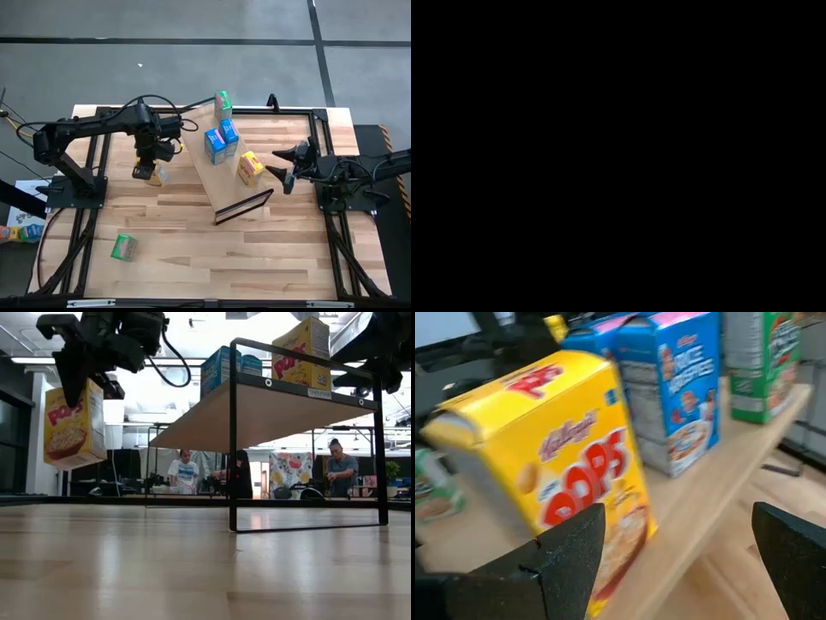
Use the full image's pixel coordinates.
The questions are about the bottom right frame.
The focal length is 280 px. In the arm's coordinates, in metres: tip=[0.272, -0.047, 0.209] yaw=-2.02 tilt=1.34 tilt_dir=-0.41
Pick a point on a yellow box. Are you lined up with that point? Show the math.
Yellow box: at (573, 466)
Spot straight below the gripper: (701, 615)
Error right in the image ≈ -0.047 m
Error up in the image ≈ 0.025 m
Image right, in the arm's axes = (cos(yaw), sin(yaw)) = (cos(-2.02), sin(-2.02)) = (-0.434, -0.901)
Image up, in the arm's axes = (-sin(yaw), cos(yaw)) = (0.901, -0.434)
Move = error right * image right + error up * image up = -0.047 * (-0.434, -0.901) + 0.025 * (0.901, -0.434) = (0.043, 0.031) m
New position = tip + move = (0.272, -0.047) + (0.043, 0.031) = (0.315, -0.016) m
Length of the move = sqrt(0.043^2 + 0.031^2) = 0.053 m
Lined up (within 0.02 m)? 0.053 >= 0.02, so no
